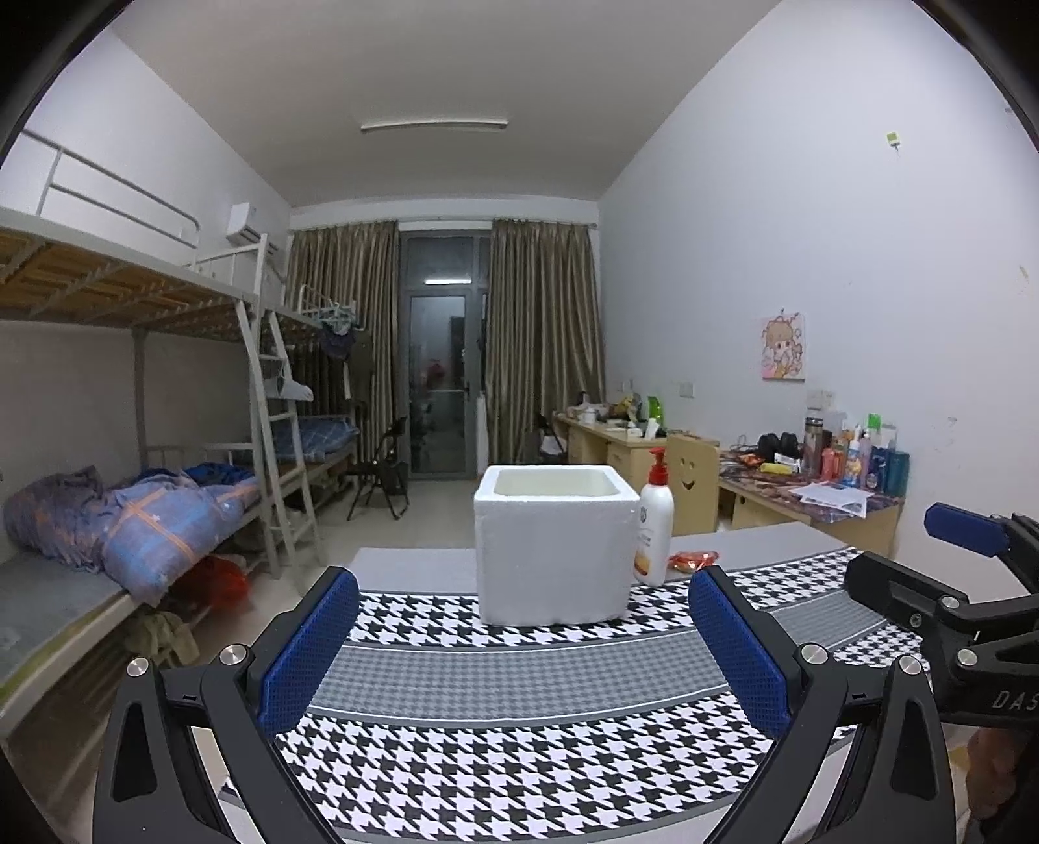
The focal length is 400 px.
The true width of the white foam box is 171 mm.
